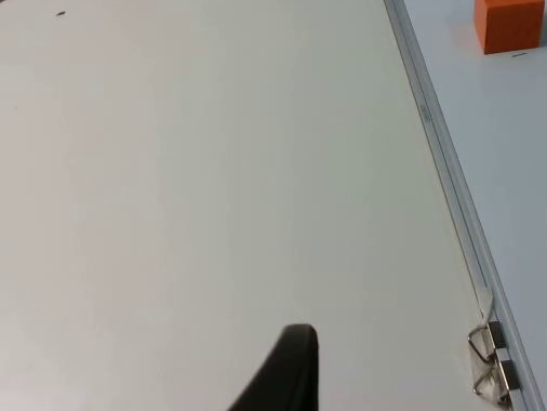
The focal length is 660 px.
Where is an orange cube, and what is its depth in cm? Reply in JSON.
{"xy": [510, 1], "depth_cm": 56.5}
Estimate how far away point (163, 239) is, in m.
0.50
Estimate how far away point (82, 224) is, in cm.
51.4
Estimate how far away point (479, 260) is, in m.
0.46
